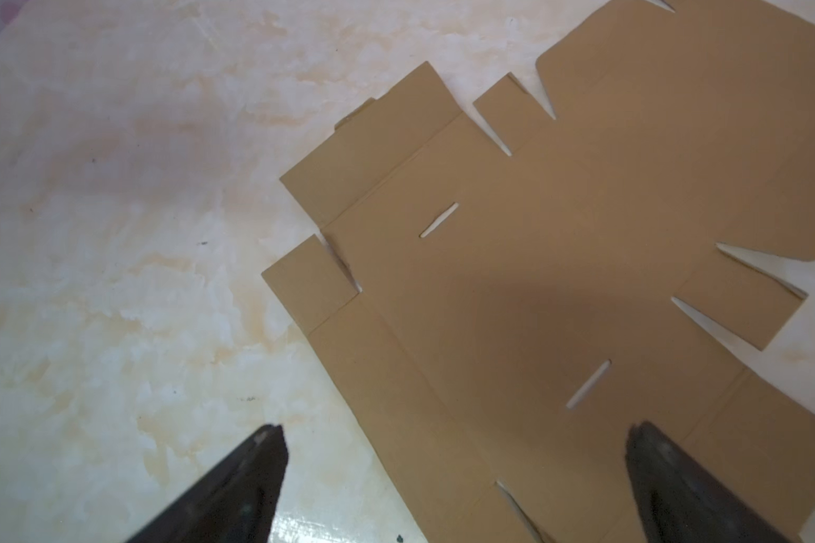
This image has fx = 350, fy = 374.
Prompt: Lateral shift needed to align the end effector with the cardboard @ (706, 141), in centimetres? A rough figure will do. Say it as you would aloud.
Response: right by nineteen centimetres

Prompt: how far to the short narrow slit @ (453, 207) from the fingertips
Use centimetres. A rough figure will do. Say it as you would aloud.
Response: twenty centimetres

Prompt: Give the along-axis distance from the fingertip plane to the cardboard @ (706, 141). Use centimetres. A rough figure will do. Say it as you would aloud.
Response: twenty centimetres

